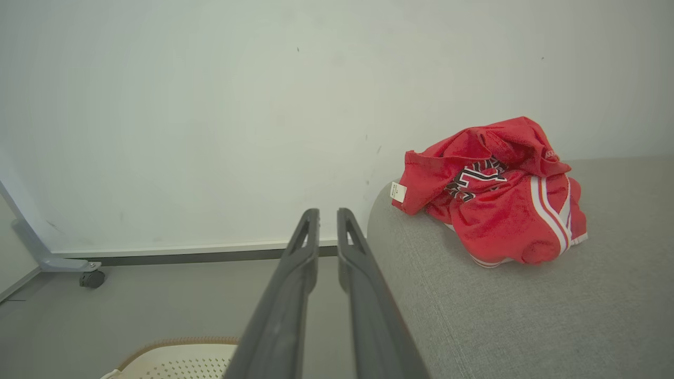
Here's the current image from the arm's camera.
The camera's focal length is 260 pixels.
Operator: I want to know how far pixel (439, 349) is from the camera. Report lengths in metres.
Robot: 0.261 metres
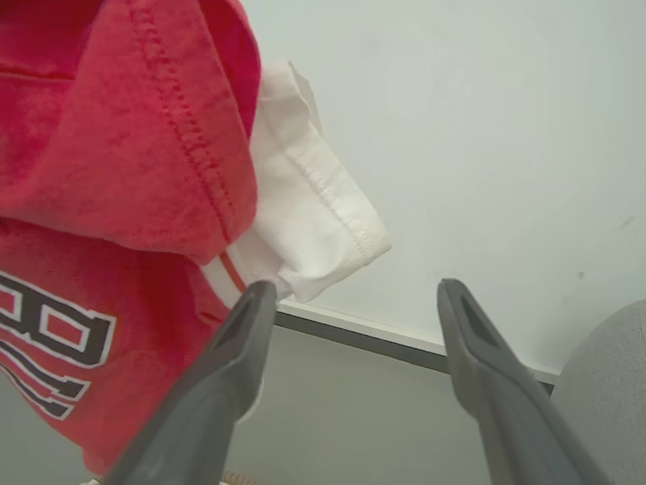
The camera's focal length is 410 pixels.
Operator: I want to know how far pixel (22, 428) is from the camera. Report lengths in metres.
Robot: 0.666 metres
